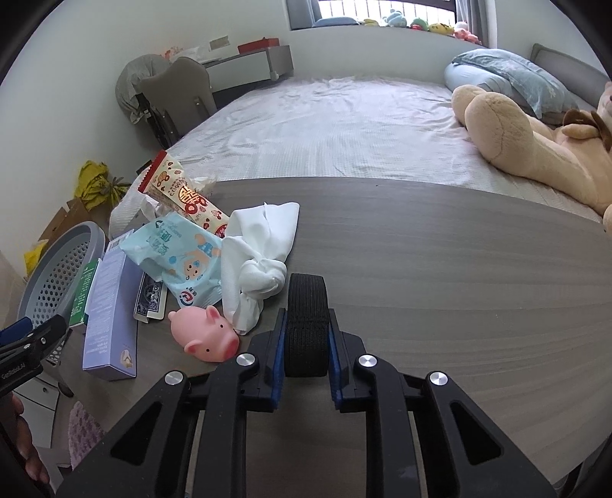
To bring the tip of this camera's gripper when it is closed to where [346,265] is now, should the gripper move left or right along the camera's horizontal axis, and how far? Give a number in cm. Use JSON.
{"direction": "right", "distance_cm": 2.9}

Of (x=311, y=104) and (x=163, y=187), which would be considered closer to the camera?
(x=163, y=187)

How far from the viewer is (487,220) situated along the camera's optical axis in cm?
17.8

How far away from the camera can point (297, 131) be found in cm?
57.5

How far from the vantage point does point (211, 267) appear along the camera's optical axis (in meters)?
0.16

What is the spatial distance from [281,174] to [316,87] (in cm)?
88.7

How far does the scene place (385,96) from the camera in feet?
2.54

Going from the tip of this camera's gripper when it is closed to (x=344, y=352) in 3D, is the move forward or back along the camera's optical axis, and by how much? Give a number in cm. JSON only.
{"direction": "back", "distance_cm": 4.7}

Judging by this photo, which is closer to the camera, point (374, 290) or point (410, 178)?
point (374, 290)

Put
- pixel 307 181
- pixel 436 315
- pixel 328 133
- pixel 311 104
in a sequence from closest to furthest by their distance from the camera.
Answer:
pixel 436 315
pixel 307 181
pixel 328 133
pixel 311 104

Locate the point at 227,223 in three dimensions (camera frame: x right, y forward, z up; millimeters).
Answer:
(-69, 197, 28)

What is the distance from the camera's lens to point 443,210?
19.3cm

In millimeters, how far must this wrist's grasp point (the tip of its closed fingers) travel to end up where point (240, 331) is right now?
50

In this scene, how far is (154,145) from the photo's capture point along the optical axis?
135.7 centimetres

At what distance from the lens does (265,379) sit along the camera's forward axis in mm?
69

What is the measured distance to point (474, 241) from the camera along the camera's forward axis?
0.17m

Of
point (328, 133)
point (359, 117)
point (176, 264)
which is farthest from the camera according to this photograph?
point (359, 117)

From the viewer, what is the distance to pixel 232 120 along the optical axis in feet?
2.48

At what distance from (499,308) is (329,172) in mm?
366

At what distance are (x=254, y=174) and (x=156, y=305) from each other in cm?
35.4

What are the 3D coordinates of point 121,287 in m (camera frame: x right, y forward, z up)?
(-0.159, 0.154, -0.027)

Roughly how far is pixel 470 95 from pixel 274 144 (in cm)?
62.7

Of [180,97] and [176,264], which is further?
[180,97]

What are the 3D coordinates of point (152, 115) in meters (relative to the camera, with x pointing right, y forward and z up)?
(-0.971, 1.043, 0.886)

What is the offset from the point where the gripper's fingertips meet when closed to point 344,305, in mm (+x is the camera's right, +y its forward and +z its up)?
(24, 23, 4)

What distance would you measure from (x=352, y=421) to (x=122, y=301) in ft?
0.64

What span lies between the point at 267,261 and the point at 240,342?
0.06 m
